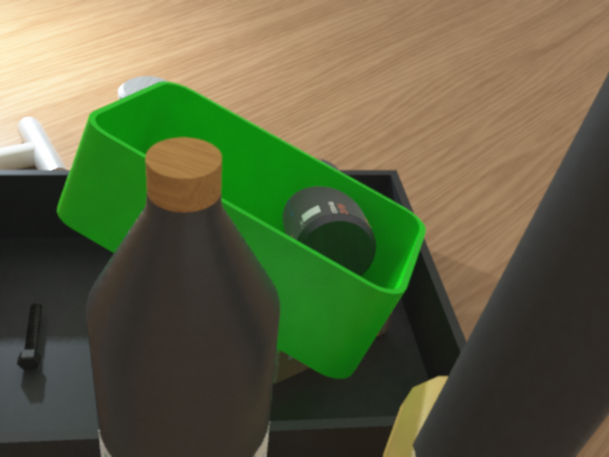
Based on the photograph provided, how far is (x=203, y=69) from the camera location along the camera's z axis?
1.049 metres

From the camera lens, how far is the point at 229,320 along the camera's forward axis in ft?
1.060

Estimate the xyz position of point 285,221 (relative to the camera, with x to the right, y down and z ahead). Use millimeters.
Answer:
(-15, -6, 644)

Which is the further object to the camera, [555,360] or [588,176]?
[555,360]

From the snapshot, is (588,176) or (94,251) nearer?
(588,176)

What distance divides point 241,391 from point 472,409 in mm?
102

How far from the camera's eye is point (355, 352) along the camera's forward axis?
0.527 metres

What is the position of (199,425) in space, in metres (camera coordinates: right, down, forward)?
(-0.046, 0.087, 0.341)

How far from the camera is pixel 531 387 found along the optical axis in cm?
31.5

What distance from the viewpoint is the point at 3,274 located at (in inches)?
27.17

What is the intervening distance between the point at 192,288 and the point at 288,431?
0.705ft

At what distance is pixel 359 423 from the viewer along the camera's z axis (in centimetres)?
50.6

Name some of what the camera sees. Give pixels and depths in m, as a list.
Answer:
- bolt (29, 350): 0.602 m
- bottle (183, 322): 0.315 m

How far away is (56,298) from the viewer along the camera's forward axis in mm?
673

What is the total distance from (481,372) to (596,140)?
11.7 cm

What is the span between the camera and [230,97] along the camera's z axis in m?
0.995

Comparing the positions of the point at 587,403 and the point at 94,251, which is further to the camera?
the point at 94,251

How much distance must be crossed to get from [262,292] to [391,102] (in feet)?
2.365
